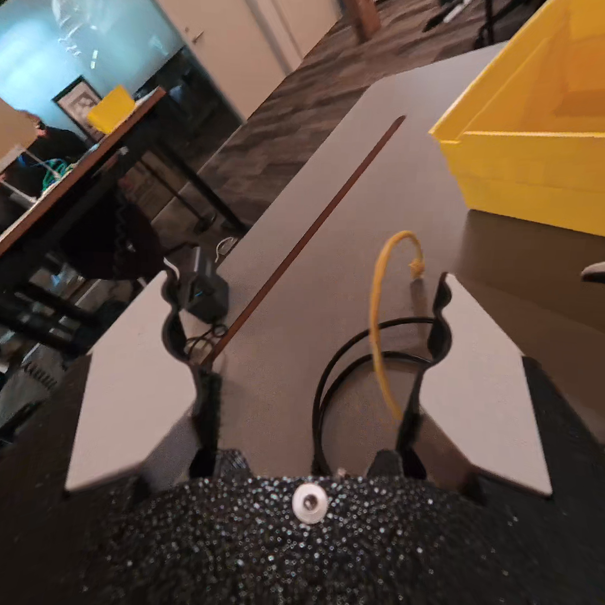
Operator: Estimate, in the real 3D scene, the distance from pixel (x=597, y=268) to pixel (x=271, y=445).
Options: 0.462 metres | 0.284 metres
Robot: 0.284 metres
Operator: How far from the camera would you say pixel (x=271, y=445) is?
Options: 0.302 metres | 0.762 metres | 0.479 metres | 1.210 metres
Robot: 0.302 metres
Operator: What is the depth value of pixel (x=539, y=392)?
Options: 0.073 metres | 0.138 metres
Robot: 0.073 metres
